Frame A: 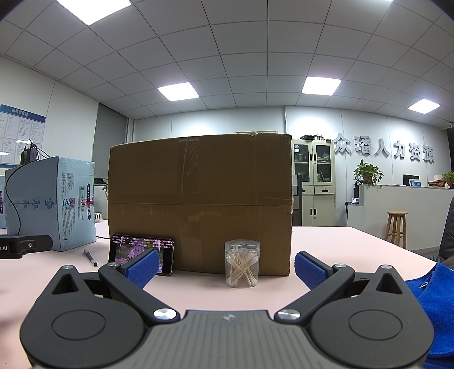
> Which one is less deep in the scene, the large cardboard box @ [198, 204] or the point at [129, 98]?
the large cardboard box @ [198, 204]
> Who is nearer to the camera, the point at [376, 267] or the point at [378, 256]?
the point at [376, 267]
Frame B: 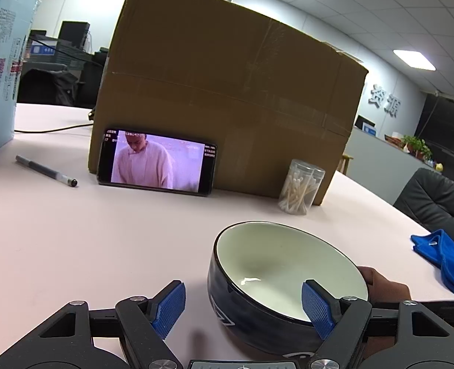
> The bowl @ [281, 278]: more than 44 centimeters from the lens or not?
nope
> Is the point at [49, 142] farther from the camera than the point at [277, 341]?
yep
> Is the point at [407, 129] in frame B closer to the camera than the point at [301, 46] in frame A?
nope
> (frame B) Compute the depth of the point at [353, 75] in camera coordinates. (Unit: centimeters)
43 centimeters
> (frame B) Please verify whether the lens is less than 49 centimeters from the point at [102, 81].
yep
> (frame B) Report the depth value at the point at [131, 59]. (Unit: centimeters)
32 centimeters
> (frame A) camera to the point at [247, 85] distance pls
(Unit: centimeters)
314 centimeters
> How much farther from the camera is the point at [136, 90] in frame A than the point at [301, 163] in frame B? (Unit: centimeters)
262 centimeters
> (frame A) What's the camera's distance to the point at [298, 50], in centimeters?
204 centimeters
